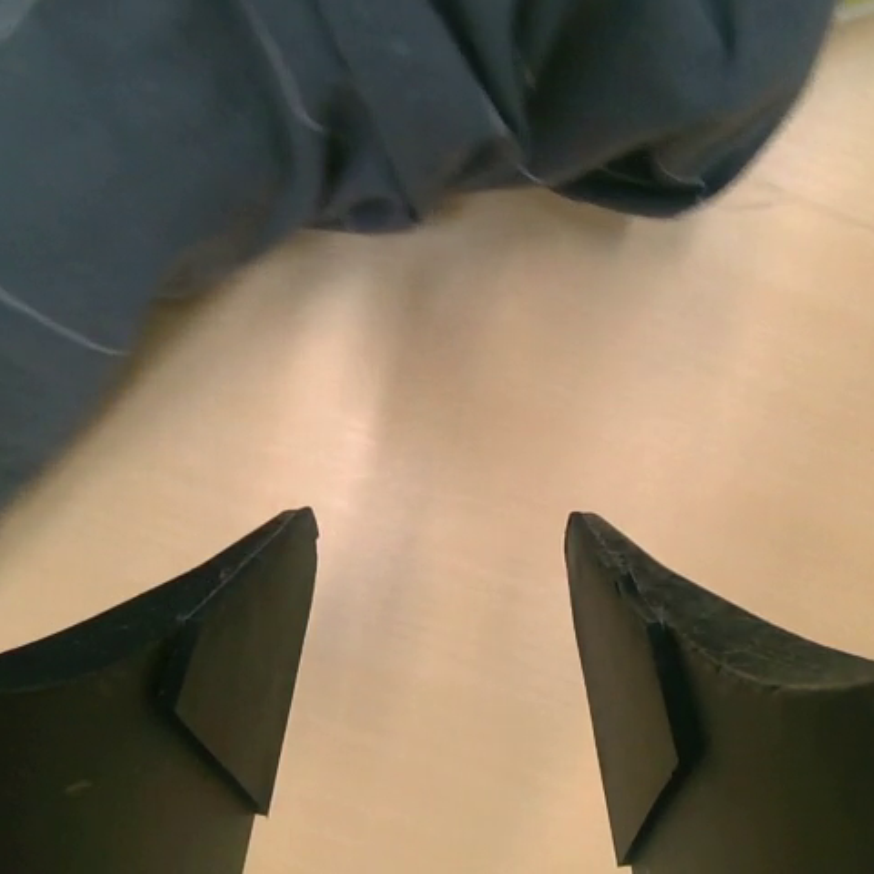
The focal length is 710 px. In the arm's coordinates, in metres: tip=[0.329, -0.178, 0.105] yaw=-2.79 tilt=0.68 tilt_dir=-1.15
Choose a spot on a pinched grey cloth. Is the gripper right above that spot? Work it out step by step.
Pinched grey cloth: at (68, 141)
Spot straight below the gripper: (466, 437)
Offset right in the picture ≈ -0.077 m
Offset up in the picture ≈ 0.078 m
Picture right, in the arm's axes = (cos(yaw), sin(yaw)) = (cos(-2.79), sin(-2.79)) = (-0.939, -0.344)
Picture up, in the arm's axes = (-sin(yaw), cos(yaw)) = (0.344, -0.939)
Move = offset right × picture right + offset up × picture up = -0.077 × (-0.939, -0.344) + 0.078 × (0.344, -0.939) = (0.099, -0.047) m
Goal = tip + move = (0.329, -0.178) + (0.099, -0.047) = (0.428, -0.225) m
Distance to move = √(0.099² + (-0.047)²) = 0.110 m
Lined up (within 0.02 m)? 0.110 ≥ 0.02, so no
